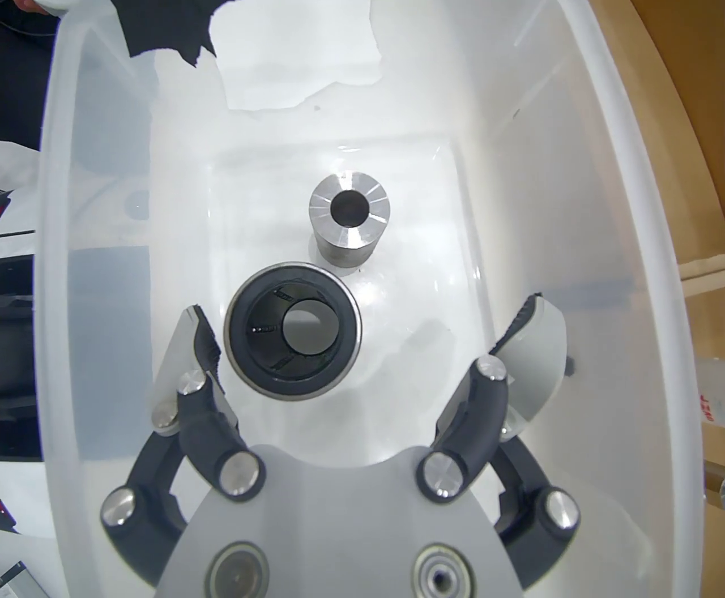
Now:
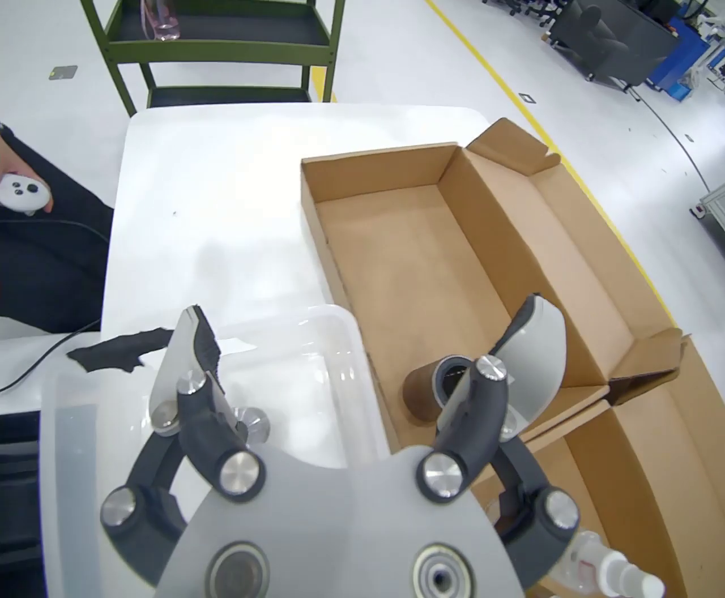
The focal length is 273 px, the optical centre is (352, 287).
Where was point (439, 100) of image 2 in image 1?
out of view
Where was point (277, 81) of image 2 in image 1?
out of view
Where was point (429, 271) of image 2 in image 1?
hidden
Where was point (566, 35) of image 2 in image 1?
out of view
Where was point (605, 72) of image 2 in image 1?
out of view
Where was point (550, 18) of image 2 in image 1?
out of view
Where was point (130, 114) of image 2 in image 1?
out of view
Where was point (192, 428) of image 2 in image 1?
on the gripper
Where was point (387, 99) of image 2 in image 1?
out of view
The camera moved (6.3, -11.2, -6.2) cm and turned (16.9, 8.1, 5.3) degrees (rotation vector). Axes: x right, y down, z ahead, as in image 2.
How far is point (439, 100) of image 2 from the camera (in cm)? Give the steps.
Match in image 1: out of view, so can't triangulate
Depth by eye ≈ 163.3 cm
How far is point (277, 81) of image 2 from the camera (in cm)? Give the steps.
Match in image 1: out of view, so can't triangulate
Depth by eye ≈ 147.0 cm
